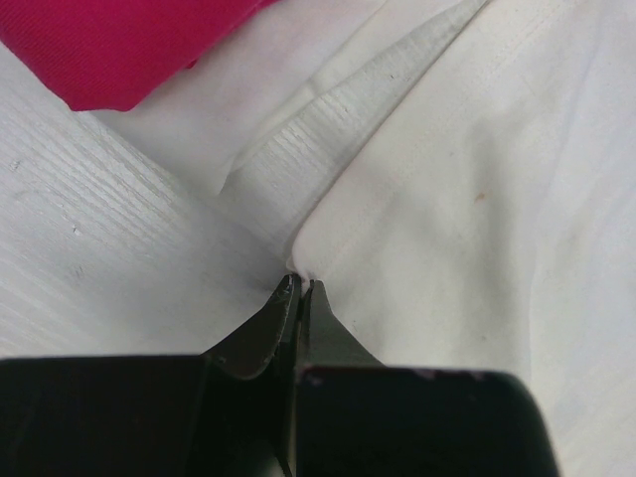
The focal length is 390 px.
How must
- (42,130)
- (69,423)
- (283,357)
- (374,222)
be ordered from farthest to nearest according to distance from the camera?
1. (374,222)
2. (42,130)
3. (283,357)
4. (69,423)

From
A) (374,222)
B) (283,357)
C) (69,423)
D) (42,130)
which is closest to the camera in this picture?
(69,423)

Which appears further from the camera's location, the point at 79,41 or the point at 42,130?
the point at 42,130

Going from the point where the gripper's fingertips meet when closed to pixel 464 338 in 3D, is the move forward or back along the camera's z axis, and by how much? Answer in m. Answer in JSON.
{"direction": "forward", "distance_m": 0.027}

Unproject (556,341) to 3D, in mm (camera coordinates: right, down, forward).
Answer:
(119, 49, 191)

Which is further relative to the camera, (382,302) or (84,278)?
(382,302)

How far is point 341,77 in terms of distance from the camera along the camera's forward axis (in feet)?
0.399

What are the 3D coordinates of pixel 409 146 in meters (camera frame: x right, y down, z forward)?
(0.034, -0.035, 0.143)

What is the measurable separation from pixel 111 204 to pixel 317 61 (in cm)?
8.0

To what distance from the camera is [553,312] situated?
0.185 m

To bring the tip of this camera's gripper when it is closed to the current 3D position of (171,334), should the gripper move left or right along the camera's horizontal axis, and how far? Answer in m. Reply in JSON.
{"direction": "left", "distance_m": 0.050}

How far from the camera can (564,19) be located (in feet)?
0.461

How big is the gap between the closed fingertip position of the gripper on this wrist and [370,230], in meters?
0.034

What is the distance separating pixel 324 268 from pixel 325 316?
0.050m

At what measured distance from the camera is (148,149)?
11.6cm

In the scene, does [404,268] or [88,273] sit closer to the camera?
[88,273]

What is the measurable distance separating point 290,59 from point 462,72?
0.219 ft

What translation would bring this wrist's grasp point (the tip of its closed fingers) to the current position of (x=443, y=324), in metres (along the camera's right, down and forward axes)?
(0.061, 0.019, 0.023)

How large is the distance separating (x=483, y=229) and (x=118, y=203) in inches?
5.44

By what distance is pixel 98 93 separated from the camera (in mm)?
92

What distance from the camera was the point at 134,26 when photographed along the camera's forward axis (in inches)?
3.39

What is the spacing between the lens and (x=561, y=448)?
0.218 metres

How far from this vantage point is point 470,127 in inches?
5.73

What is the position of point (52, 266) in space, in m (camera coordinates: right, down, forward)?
(-0.089, 0.008, 0.130)

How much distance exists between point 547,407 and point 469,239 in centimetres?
11.2

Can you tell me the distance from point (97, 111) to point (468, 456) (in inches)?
4.85

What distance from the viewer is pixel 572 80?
149mm
